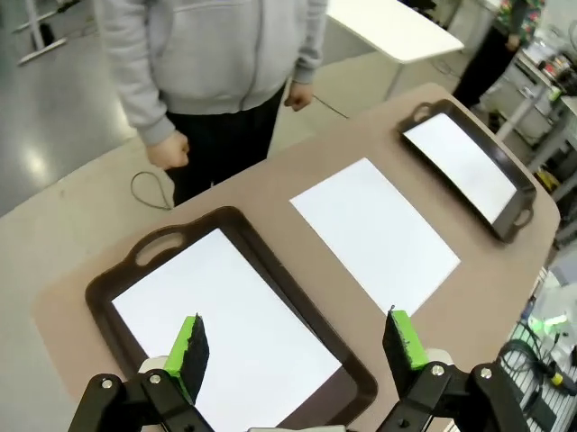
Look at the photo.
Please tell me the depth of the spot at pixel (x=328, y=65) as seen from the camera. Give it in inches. 92.4 inches
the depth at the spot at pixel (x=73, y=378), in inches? 14.8 inches
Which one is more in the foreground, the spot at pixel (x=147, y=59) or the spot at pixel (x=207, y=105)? The spot at pixel (x=147, y=59)
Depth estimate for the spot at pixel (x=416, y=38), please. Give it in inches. 44.0 inches
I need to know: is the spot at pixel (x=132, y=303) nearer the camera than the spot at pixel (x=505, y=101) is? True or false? True
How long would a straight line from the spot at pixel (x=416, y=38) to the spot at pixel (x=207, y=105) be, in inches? 38.6 inches
